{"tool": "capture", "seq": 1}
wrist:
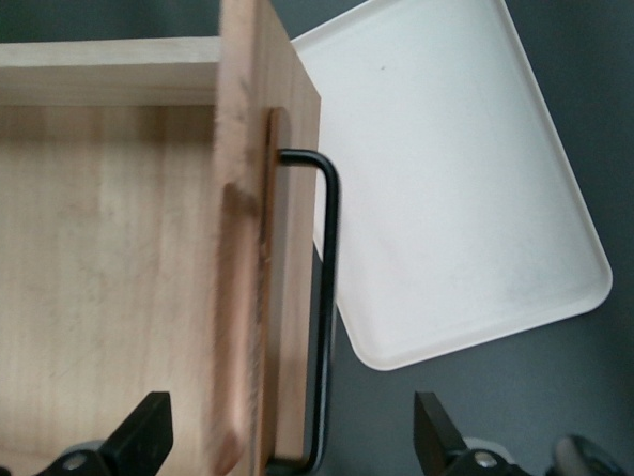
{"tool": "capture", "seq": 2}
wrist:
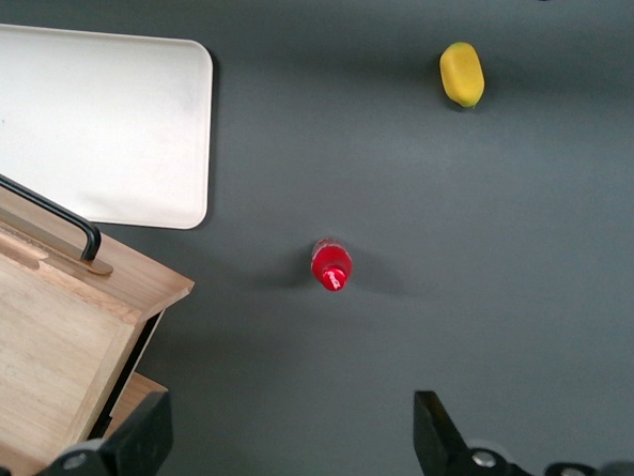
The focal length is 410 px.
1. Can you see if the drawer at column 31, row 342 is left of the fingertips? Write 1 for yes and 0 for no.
1
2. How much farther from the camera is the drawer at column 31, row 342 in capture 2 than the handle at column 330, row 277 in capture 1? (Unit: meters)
0.242 m.
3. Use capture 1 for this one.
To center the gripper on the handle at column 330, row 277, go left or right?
Right.
